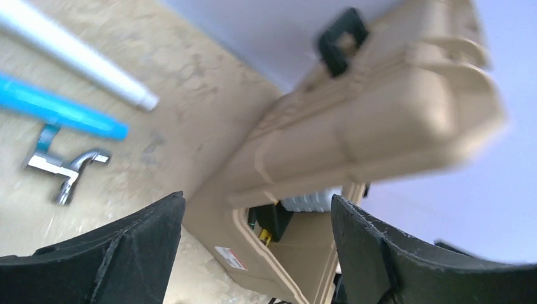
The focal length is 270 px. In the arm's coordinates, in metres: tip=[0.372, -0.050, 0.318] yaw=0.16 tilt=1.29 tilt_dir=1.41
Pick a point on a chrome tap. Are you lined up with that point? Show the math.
Chrome tap: pixel (44, 161)
Spot straight below the gripper: (84, 222)
Offset right in the image ~ -0.059 m
Offset up in the image ~ 0.063 m
Image right, in the arm's axes = (cos(yaw), sin(yaw)) = (cos(0.16), sin(0.16)) = (0.987, 0.159)
Image up, in the arm's axes = (-sin(yaw), cos(yaw)) = (-0.159, 0.987)
Move = offset right * image right + offset up * image up = -0.059 * (0.987, 0.159) + 0.063 * (-0.159, 0.987) = (-0.068, 0.053) m
Goal = tip + move = (0.372, -0.050) + (-0.068, 0.053) = (0.304, 0.003) m
Distance to move = sqrt((-0.068)**2 + 0.053**2) = 0.086 m
Lined up (within 0.02 m)? 0.086 >= 0.02, so no
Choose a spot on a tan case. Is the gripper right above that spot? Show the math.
Tan case: pixel (399, 120)
Spot straight below the gripper: (84, 222)
Offset right in the image ~ 0.055 m
Offset up in the image ~ 0.047 m
Image right, in the arm's axes = (cos(yaw), sin(yaw)) = (cos(0.16), sin(0.16)) = (0.987, 0.159)
Image up, in the arm's axes = (-sin(yaw), cos(yaw)) = (-0.159, 0.987)
Move = offset right * image right + offset up * image up = 0.055 * (0.987, 0.159) + 0.047 * (-0.159, 0.987) = (0.047, 0.055) m
Goal = tip + move = (0.372, -0.050) + (0.047, 0.055) = (0.419, 0.005) m
Distance to move = sqrt(0.047**2 + 0.055**2) = 0.072 m
Lined up (within 0.02 m)? 0.072 >= 0.02, so no
